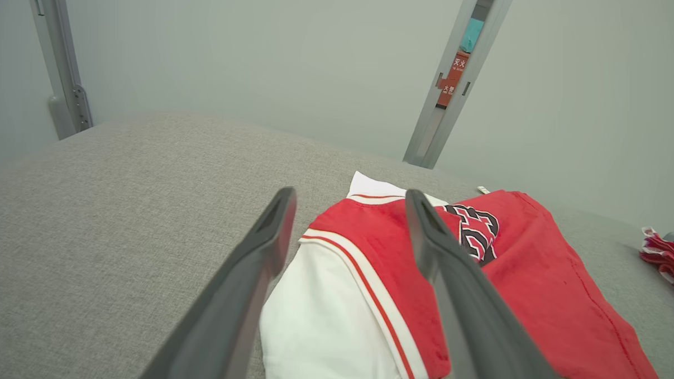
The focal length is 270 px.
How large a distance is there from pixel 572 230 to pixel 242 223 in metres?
0.487

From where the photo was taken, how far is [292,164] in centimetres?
38.5

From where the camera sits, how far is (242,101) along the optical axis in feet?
2.471

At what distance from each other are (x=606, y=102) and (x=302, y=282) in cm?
90.7

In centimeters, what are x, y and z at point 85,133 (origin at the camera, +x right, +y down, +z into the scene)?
(-35.6, -7.9, 37.3)

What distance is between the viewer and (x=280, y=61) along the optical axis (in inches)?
27.09

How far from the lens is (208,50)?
0.687 metres

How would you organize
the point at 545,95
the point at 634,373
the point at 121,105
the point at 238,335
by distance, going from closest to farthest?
the point at 238,335 → the point at 634,373 → the point at 545,95 → the point at 121,105

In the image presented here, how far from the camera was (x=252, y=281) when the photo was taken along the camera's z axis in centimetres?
7.0

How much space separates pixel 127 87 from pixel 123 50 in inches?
4.01

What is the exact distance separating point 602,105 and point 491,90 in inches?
12.03

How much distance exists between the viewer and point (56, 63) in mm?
663

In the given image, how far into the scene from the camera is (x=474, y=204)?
0.373 m

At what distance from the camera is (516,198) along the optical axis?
44.5 cm

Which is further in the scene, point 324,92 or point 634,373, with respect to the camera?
point 324,92

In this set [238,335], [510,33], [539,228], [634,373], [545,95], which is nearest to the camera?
[238,335]

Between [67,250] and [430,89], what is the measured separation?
0.734m

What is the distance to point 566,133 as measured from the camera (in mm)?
711

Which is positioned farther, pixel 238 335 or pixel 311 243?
pixel 311 243

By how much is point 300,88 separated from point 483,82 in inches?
18.62

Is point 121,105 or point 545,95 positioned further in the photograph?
point 121,105

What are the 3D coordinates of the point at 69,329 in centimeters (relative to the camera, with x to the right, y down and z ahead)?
(-17.6, 9.2, 17.3)

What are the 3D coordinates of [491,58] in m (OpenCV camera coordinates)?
(0.378, -0.319, 0.636)
